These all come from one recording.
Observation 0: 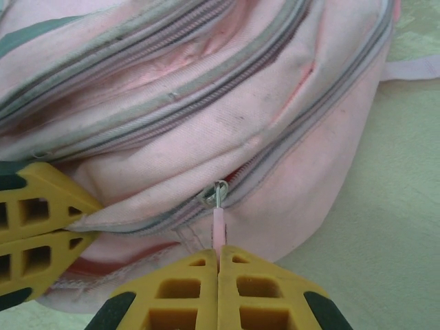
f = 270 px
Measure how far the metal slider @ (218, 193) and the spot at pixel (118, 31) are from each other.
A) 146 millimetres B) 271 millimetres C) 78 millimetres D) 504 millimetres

C

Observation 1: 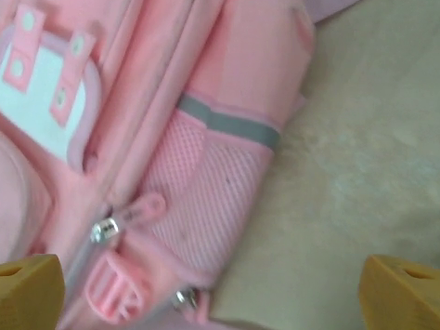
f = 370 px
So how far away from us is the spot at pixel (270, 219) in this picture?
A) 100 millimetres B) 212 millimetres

B

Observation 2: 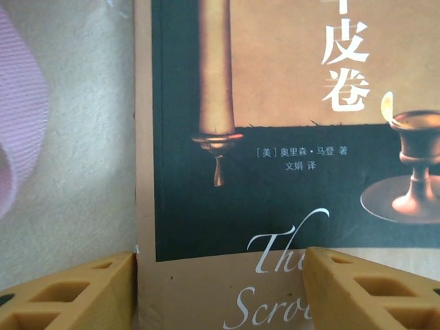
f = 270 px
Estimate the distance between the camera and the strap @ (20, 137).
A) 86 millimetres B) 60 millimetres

A

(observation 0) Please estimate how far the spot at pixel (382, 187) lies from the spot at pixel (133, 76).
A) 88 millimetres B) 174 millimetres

B

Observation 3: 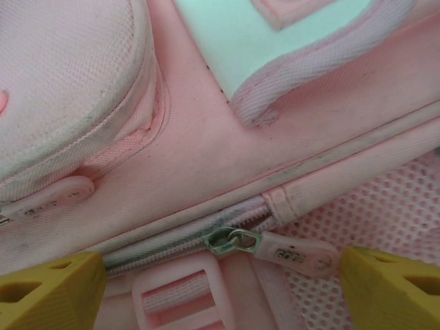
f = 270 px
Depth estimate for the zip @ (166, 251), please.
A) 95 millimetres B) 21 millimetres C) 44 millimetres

A

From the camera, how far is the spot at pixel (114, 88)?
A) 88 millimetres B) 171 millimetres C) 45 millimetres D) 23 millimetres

A

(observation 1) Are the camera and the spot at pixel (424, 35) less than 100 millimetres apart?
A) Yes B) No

B

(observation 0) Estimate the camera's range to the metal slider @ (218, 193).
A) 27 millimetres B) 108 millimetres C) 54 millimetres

B

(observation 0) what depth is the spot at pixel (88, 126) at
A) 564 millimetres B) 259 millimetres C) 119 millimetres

C

